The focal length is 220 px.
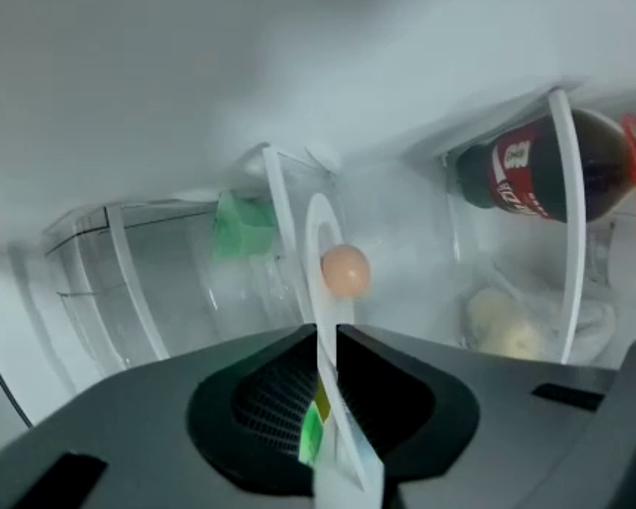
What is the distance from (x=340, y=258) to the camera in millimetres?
158

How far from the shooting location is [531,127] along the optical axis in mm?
122

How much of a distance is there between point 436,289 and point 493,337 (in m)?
0.14

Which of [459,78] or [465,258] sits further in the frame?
[465,258]

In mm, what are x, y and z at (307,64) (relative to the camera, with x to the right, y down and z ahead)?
(-4, -61, 57)

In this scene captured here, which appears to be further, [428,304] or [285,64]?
[428,304]

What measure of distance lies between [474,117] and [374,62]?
0.14 meters

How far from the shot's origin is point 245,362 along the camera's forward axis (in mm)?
82

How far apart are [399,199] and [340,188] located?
108 mm

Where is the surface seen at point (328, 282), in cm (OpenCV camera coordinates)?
(0.7, 2.0, 15.8)

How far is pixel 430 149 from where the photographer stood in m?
0.27

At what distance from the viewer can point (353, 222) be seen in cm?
39.8

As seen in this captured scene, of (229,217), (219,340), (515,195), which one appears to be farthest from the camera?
(219,340)

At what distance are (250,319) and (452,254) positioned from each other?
1.401 feet

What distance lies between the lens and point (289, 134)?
0.403 feet

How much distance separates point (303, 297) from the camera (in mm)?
142

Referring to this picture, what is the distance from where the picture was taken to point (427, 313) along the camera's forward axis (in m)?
0.43

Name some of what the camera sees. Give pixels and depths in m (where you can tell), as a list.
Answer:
- plate [320,245]
- egg [344,270]: 0.157 m
